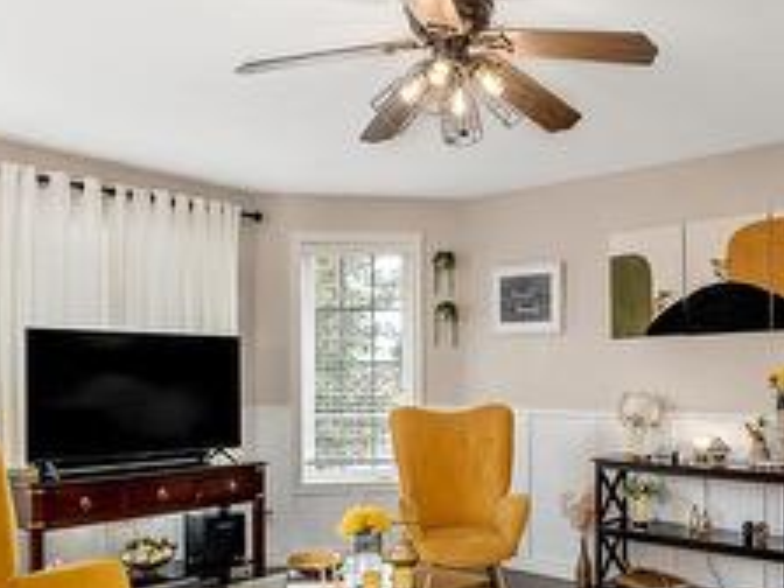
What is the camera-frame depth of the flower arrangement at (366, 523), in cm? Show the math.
Edge pixels: (340, 524), (393, 517)
Real size across the line of sight: about 21.2 cm
Size in pixels = sqrt((393 - 340)^2 + (524 - 517)^2) = 53 px
Focal length: about 820 px
Distance from the camera = focal length * real size / size in pixels = 820 * 21.2 / 53 = 328.0 cm
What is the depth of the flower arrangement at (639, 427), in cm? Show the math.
Edge pixels: (642, 390), (642, 456)
Real size across the line of sight: about 38.1 cm
Size in pixels = 456 - 390 = 66 px
Distance from the camera = focal length * real size / size in pixels = 820 * 38.1 / 66 = 473.4 cm
